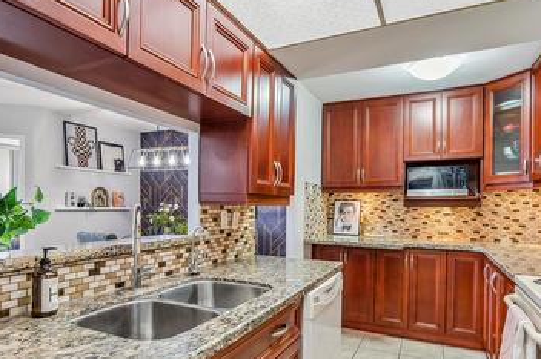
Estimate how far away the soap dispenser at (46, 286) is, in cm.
115.9
